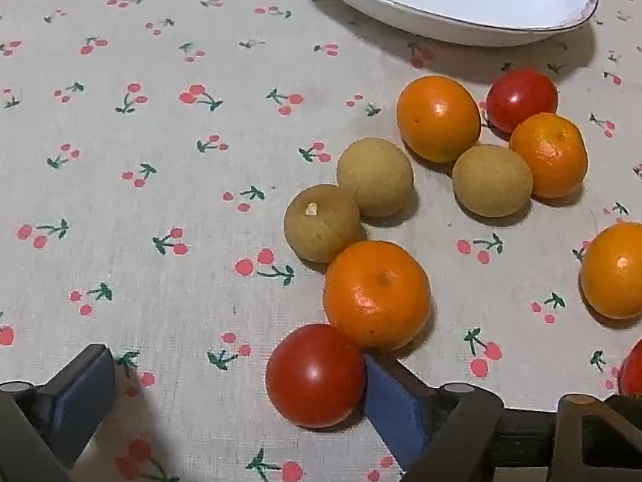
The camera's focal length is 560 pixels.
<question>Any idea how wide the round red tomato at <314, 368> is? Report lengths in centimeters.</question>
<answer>2.8</answer>
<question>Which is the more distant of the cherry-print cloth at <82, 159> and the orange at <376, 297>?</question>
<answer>cherry-print cloth</answer>
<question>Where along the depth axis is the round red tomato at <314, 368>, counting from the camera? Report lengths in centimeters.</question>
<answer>14.5</answer>
